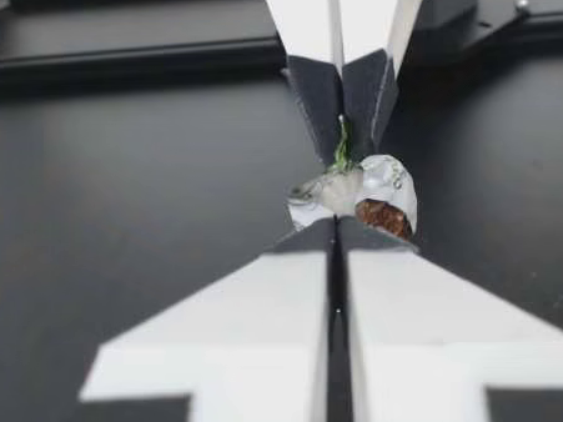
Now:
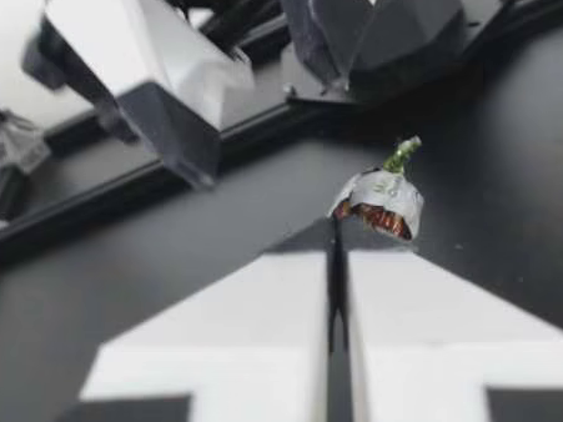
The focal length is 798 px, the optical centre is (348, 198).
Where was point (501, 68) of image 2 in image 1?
[496, 75]
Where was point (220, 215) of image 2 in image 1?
[172, 126]
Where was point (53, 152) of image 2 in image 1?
[11, 5]
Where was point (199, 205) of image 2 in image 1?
[152, 109]
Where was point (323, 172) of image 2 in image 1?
[291, 119]
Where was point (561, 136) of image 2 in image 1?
[536, 161]
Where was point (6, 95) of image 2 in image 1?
out of view
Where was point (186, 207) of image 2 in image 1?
[139, 107]
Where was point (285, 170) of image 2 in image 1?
[252, 103]
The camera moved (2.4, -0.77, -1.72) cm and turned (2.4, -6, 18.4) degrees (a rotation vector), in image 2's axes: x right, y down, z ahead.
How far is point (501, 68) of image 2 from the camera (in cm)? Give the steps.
In image 1: (496, 75)
Lens distortion: small
Corrected for the turn = (496, 75) rotated by (-2.4, 6, -18.4) degrees = (539, 52)
Parallax in x = 539 - 501 = 38 px
Pixels from centre = 539 - 348 = 191 px
Depth = (focal length · move right - pixels from centre · move ahead) / parallax = (798 · 2.4 - 191 · (-1.72)) / 38 = (1915.2 - (-328.52)) / 38 = 2243.72 / 38 = 59.0 cm
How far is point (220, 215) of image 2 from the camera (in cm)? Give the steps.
In image 1: (172, 126)
Lens distortion: small
Corrected for the turn = (172, 126) rotated by (-2.4, 6, -18.4) degrees = (249, 205)
Parallax in x = 249 - 220 = 29 px
Pixels from centre = 249 - 348 = -99 px
Depth = (focal length · move right - pixels from centre · move ahead) / parallax = (798 · 2.4 - (-99) · (-1.72)) / 29 = (1915.2 - 170.28) / 29 = 1744.92 / 29 = 60.2 cm
